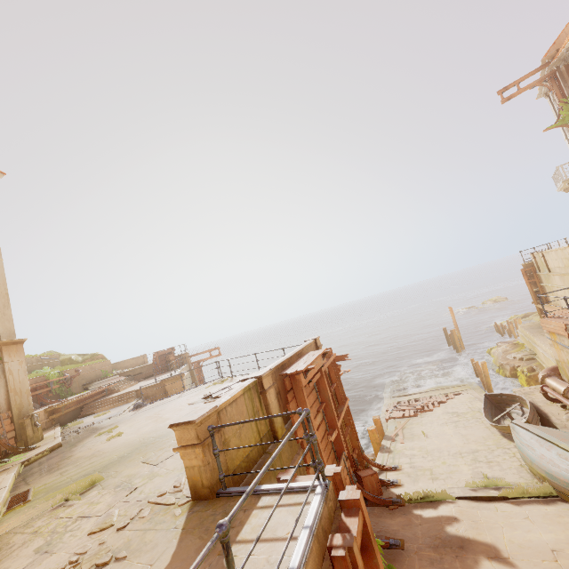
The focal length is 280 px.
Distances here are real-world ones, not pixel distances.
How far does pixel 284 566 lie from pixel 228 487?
6.96ft

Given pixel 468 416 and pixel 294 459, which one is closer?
pixel 294 459

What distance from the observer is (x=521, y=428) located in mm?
9227

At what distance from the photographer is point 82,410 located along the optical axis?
17953 mm

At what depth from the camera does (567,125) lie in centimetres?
1912

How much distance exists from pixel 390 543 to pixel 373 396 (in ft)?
76.8

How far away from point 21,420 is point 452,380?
28625 millimetres

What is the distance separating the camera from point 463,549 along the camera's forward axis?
20.7 feet

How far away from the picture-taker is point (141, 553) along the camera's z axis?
11.6 feet

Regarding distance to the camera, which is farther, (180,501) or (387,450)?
(387,450)

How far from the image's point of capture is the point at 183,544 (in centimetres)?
347

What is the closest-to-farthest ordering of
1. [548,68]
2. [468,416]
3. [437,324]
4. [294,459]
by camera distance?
[294,459], [468,416], [548,68], [437,324]

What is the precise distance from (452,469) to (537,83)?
84.1 feet

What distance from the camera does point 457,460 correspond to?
10.5m

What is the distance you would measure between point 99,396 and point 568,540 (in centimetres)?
2300

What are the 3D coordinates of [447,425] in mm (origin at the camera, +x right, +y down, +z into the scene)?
(8400, 7256, 14648)

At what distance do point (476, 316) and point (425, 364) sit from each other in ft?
103

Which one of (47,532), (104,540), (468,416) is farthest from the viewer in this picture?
(468,416)

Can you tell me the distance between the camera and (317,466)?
12.5 feet

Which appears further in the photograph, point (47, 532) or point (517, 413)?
point (517, 413)

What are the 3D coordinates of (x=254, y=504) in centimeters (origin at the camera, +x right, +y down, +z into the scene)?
(-40, 297, 384)

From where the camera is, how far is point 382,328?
255 ft

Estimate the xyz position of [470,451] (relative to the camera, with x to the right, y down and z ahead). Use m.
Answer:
(7.24, 6.48, 11.05)
